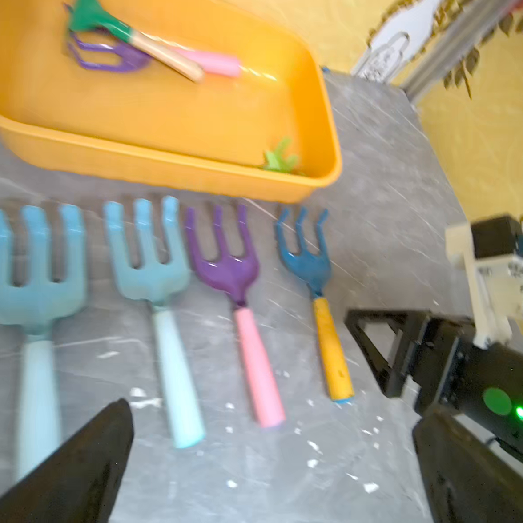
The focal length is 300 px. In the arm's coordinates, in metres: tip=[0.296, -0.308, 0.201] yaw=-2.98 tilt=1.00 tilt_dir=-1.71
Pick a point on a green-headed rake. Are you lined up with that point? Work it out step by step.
Green-headed rake: at (90, 21)
Spot straight below the gripper: (175, 414)
Offset right in the picture ≈ -0.145 m
Offset up in the picture ≈ 0.365 m
Picture right, in the arm's axes = (cos(yaw), sin(yaw)) = (cos(-2.98), sin(-2.98)) = (-0.987, -0.161)
Picture up, in the arm's axes = (-sin(yaw), cos(yaw)) = (0.161, -0.987)
Move = offset right * picture right + offset up * picture up = -0.145 * (-0.987, -0.161) + 0.365 * (0.161, -0.987) = (0.202, -0.337) m
Goal = tip + move = (0.296, -0.308) + (0.202, -0.337) = (0.498, -0.645) m
Length of the move = sqrt(0.202^2 + (-0.337)^2) = 0.393 m
Lined up (within 0.02 m)? 0.393 >= 0.02, so no
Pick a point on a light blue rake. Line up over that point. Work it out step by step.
Light blue rake: at (33, 279)
Spot straight below the gripper: (175, 414)
Offset right in the picture ≈ -0.125 m
Offset up in the picture ≈ 0.092 m
Picture right, in the arm's axes = (cos(yaw), sin(yaw)) = (cos(-2.98), sin(-2.98)) = (-0.987, -0.161)
Picture up, in the arm's axes = (-sin(yaw), cos(yaw)) = (0.161, -0.987)
Move = offset right * picture right + offset up * picture up = -0.125 * (-0.987, -0.161) + 0.092 * (0.161, -0.987) = (0.138, -0.071) m
Goal = tip + move = (0.296, -0.308) + (0.138, -0.071) = (0.434, -0.379) m
Length of the move = sqrt(0.138^2 + (-0.071)^2) = 0.155 m
Already lined up (within 0.02 m)? 0.155 >= 0.02, so no
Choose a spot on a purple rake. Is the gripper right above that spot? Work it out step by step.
Purple rake: at (231, 270)
Spot straight below the gripper: (175, 414)
Offset right in the picture ≈ 0.042 m
Offset up in the picture ≈ 0.128 m
Picture right, in the arm's axes = (cos(yaw), sin(yaw)) = (cos(-2.98), sin(-2.98)) = (-0.987, -0.161)
Picture up, in the arm's axes = (-sin(yaw), cos(yaw)) = (0.161, -0.987)
Move = offset right * picture right + offset up * picture up = 0.042 * (-0.987, -0.161) + 0.128 * (0.161, -0.987) = (-0.021, -0.133) m
Goal = tip + move = (0.296, -0.308) + (-0.021, -0.133) = (0.275, -0.441) m
Length of the move = sqrt((-0.021)^2 + (-0.133)^2) = 0.135 m
Lined up (within 0.02 m)? 0.135 >= 0.02, so no
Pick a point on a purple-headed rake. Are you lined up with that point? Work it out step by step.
Purple-headed rake: at (131, 59)
Spot straight below the gripper: (175, 414)
Offset right in the picture ≈ -0.102 m
Offset up in the picture ≈ 0.359 m
Picture right, in the arm's axes = (cos(yaw), sin(yaw)) = (cos(-2.98), sin(-2.98)) = (-0.987, -0.161)
Picture up, in the arm's axes = (-sin(yaw), cos(yaw)) = (0.161, -0.987)
Move = offset right * picture right + offset up * picture up = -0.102 * (-0.987, -0.161) + 0.359 * (0.161, -0.987) = (0.158, -0.338) m
Goal = tip + move = (0.296, -0.308) + (0.158, -0.338) = (0.454, -0.646) m
Length of the move = sqrt(0.158^2 + (-0.338)^2) = 0.373 m
Lined up (within 0.02 m)? 0.373 >= 0.02, so no
